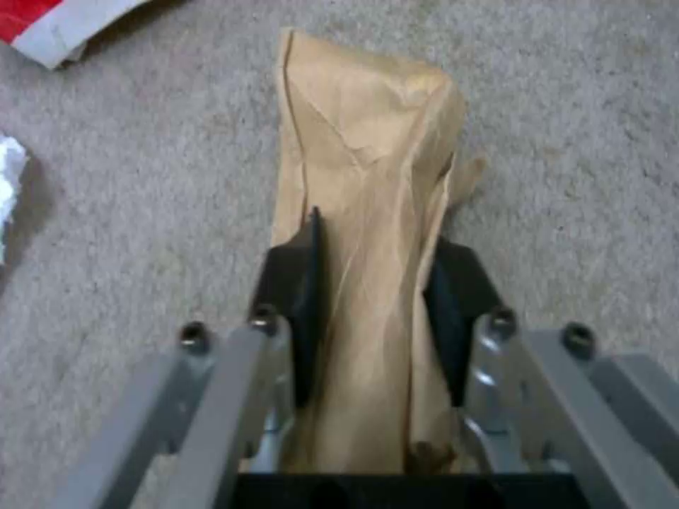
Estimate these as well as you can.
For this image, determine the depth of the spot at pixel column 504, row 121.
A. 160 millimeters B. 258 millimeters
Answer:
A. 160 millimeters
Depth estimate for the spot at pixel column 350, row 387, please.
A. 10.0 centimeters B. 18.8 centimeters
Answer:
A. 10.0 centimeters
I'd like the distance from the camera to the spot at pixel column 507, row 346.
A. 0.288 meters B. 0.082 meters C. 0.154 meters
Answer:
B. 0.082 meters
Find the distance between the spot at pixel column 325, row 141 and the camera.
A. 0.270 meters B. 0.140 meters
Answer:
B. 0.140 meters
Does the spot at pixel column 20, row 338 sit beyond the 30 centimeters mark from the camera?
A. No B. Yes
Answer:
A. No
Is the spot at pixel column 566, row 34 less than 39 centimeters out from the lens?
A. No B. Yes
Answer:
B. Yes
